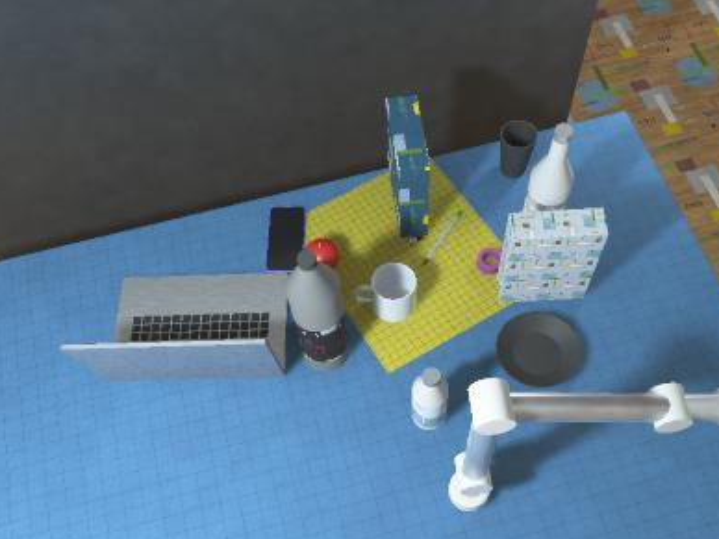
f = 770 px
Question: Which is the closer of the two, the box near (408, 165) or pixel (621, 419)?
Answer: Pixel (621, 419).

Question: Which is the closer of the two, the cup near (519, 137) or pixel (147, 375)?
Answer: Pixel (147, 375).

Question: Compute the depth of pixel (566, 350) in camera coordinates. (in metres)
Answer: 1.41 meters.

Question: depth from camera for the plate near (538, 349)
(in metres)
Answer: 1.42 meters.

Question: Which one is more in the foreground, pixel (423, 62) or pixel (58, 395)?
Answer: Pixel (58, 395).

